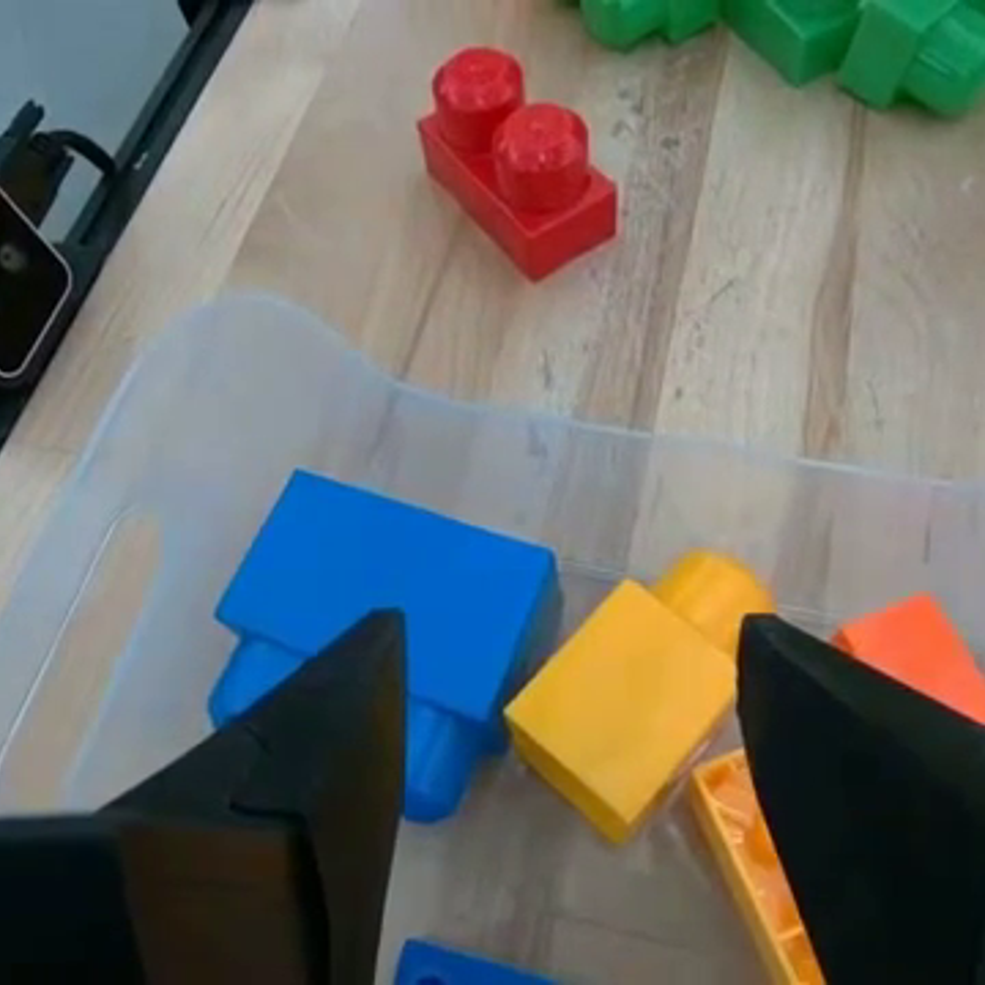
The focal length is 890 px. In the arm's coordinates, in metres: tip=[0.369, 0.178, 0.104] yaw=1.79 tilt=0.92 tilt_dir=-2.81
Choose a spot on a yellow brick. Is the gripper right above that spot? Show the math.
Yellow brick: pixel (647, 682)
Spot straight below the gripper: (605, 775)
Error right in the image ~ 0.009 m
Error up in the image ~ 0.016 m
Image right, in the arm's axes = (cos(yaw), sin(yaw)) = (cos(1.79), sin(1.79)) = (-0.217, 0.976)
Image up, in the arm's axes = (-sin(yaw), cos(yaw)) = (-0.976, -0.217)
Move = error right * image right + error up * image up = 0.009 * (-0.217, 0.976) + 0.016 * (-0.976, -0.217) = (-0.018, 0.005) m
New position = tip + move = (0.369, 0.178) + (-0.018, 0.005) = (0.351, 0.183) m
Distance to move = sqrt((-0.018)**2 + 0.005**2) = 0.019 m
Lined up (within 0.02 m)? 0.019 < 0.02, so yes
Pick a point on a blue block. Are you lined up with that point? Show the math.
Blue block: pixel (381, 565)
Spot straight below the gripper: (605, 775)
Error right in the image ~ -0.044 m
Error up in the image ~ 0.044 m
Image right, in the arm's axes = (cos(yaw), sin(yaw)) = (cos(1.79), sin(1.79)) = (-0.217, 0.976)
Image up, in the arm's axes = (-sin(yaw), cos(yaw)) = (-0.976, -0.217)
Move = error right * image right + error up * image up = -0.044 * (-0.217, 0.976) + 0.044 * (-0.976, -0.217) = (-0.033, -0.052) m
New position = tip + move = (0.369, 0.178) + (-0.033, -0.052) = (0.336, 0.126) m
Distance to move = sqrt((-0.033)**2 + (-0.052)**2) = 0.062 m
Lined up (within 0.02 m)? 0.062 >= 0.02, so no
